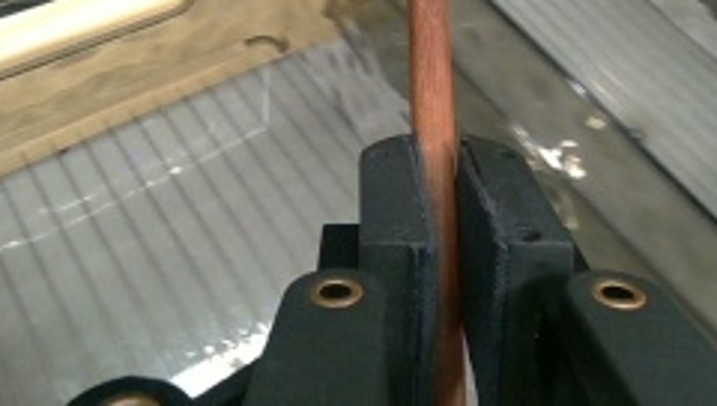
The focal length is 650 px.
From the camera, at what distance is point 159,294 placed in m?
0.217

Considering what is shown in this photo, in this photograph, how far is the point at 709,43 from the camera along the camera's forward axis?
30.4cm

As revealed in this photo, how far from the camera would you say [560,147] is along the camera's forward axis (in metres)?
0.199

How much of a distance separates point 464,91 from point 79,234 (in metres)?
0.138

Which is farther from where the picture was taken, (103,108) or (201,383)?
(103,108)

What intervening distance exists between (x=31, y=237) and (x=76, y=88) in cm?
5.7

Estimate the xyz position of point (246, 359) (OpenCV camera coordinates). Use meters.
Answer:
(-0.035, 0.049, 0.210)

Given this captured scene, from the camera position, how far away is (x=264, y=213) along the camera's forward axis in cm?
23.5

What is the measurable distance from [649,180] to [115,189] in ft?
0.579

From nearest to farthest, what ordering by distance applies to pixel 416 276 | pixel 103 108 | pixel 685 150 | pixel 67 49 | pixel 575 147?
pixel 416 276, pixel 575 147, pixel 67 49, pixel 103 108, pixel 685 150

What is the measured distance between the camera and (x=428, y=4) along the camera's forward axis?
0.359 ft

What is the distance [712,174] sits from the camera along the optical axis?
0.879 feet

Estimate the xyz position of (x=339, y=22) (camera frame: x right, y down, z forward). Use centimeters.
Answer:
(-0.7, -6.5, 22.9)

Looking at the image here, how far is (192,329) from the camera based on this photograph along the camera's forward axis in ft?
0.697

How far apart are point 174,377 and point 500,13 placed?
0.150 meters

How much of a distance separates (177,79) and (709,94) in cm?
23.7

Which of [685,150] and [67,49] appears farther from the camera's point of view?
[685,150]

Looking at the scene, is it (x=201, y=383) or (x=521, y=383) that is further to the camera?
(x=201, y=383)

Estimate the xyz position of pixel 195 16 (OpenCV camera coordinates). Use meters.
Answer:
(-0.062, -0.071, 0.245)

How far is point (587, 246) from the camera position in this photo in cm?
17.1

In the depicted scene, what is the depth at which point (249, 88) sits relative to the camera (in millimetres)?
262

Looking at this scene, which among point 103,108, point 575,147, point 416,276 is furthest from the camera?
point 103,108

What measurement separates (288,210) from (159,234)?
0.147 feet
